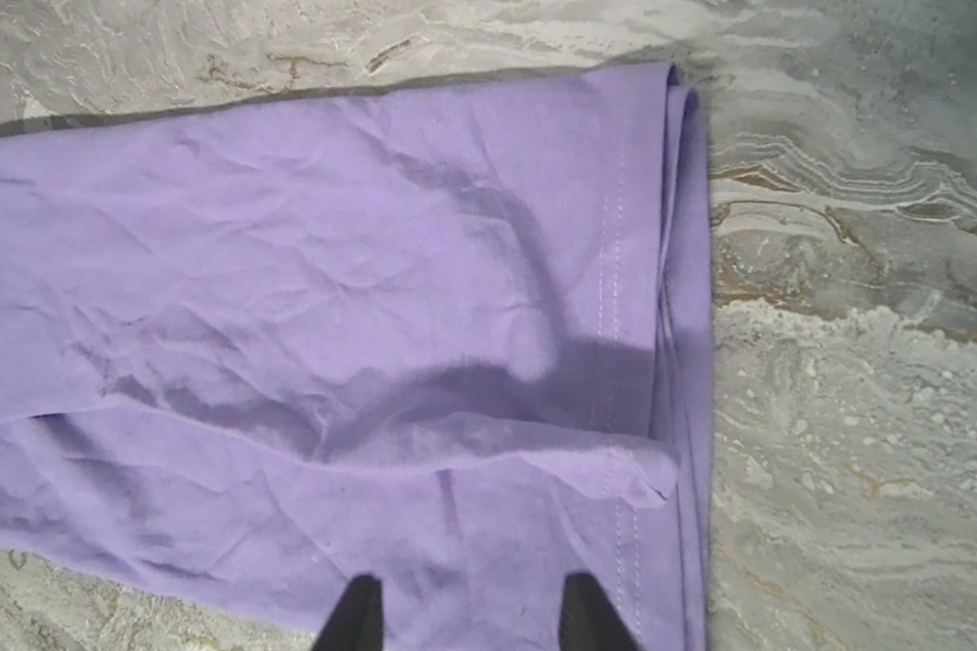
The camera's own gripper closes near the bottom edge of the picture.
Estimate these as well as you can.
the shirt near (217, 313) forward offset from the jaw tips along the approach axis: 0.20 metres.
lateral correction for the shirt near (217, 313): Left.
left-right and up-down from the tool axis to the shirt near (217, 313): 0.13 metres left, then 0.07 metres down.
